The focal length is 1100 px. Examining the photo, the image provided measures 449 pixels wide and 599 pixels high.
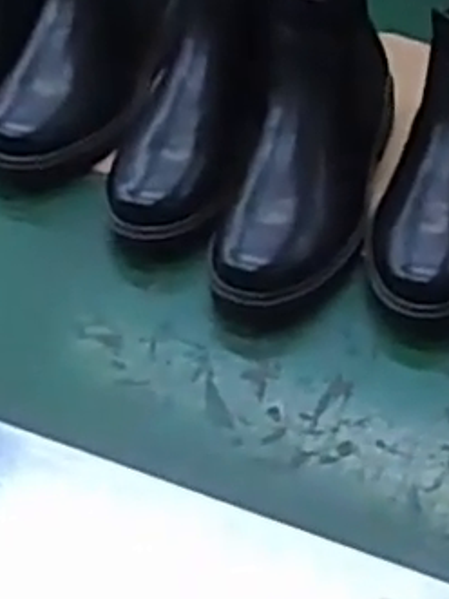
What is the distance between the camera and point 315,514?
0.63 m

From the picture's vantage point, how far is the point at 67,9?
0.84 metres

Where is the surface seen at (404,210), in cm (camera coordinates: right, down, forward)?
(12.3, -6.0, 74.3)

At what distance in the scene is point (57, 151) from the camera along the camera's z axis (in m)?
0.85

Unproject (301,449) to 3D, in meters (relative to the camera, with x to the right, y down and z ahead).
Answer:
(0.047, 0.092, 0.671)

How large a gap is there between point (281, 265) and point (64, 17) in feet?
0.86

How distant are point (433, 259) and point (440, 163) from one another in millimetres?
65

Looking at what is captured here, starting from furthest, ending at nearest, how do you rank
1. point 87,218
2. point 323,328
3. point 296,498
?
point 87,218 → point 323,328 → point 296,498

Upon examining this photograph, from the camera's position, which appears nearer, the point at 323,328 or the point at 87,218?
the point at 323,328

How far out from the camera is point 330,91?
0.74 meters

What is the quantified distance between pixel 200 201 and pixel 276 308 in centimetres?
10.0

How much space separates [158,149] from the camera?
795 mm

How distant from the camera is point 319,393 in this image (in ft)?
2.31

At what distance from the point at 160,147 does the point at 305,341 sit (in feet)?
0.58

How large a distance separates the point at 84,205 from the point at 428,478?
1.134 ft

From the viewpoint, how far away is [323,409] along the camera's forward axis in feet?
2.28

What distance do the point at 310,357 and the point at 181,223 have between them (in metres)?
0.14

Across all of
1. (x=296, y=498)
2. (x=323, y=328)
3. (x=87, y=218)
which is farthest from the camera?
(x=87, y=218)

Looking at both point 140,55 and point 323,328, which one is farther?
point 140,55

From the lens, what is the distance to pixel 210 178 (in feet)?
2.62

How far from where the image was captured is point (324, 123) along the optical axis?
0.75 m

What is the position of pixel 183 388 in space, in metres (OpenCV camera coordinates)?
(-0.025, 0.057, 0.711)
